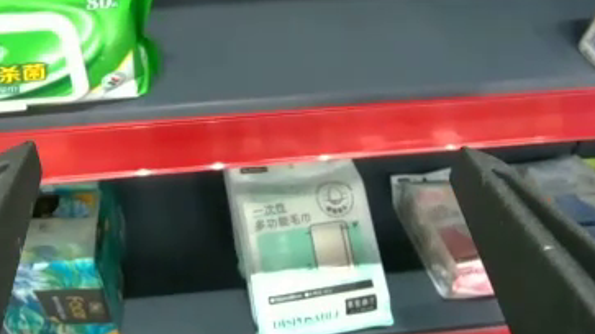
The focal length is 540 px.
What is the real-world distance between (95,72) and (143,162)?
70 mm

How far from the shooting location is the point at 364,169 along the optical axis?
2.876ft

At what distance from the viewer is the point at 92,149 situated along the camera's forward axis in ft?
1.16

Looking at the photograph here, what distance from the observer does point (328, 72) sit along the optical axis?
1.335 ft

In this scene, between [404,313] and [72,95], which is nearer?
[72,95]

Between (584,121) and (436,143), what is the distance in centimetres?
11.1

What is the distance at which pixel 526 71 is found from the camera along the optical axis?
0.44 meters

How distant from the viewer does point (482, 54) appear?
444mm

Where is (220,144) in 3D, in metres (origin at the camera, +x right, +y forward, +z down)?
(-0.056, 0.374, -0.015)

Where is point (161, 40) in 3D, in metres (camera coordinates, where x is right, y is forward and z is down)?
(-0.110, 0.419, -0.101)

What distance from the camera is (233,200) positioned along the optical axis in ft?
2.29

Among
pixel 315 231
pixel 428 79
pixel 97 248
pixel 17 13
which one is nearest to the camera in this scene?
pixel 17 13

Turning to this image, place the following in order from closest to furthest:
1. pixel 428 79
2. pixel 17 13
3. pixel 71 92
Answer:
pixel 17 13 < pixel 71 92 < pixel 428 79

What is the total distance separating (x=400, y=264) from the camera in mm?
803

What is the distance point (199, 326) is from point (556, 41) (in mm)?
512

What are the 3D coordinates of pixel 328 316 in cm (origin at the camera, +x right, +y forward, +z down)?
(3.6, 68.3, 19.0)

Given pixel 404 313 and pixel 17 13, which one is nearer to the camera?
pixel 17 13

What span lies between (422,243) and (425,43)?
42.5 cm

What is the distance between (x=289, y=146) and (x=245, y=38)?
0.10m

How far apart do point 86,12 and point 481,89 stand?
0.28m

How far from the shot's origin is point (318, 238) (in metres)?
0.70

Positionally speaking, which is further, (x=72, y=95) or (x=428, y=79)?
(x=428, y=79)

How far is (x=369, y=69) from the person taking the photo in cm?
41.5
